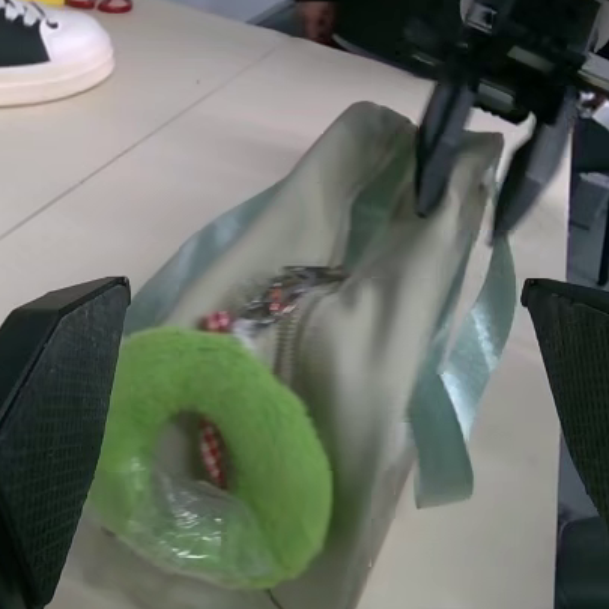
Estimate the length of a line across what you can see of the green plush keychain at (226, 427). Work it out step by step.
Physical span ≈ 6.3 cm
Edge pixels: (196, 577), (243, 345)
Apparent span = √((243 − 196)² + (577 − 345)²) = 237 px
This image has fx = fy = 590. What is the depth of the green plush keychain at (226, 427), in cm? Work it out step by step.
Depth = focal length × physical span ÷ apparent span = 590 × 6.3 ÷ 237 = 15.7 cm
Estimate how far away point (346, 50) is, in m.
0.908
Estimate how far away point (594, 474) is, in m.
0.080
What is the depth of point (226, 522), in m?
0.161
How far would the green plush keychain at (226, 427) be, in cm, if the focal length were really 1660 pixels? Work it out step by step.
Depth = focal length × physical span ÷ apparent span = 1660 × 6.3 ÷ 237 = 44.1 cm
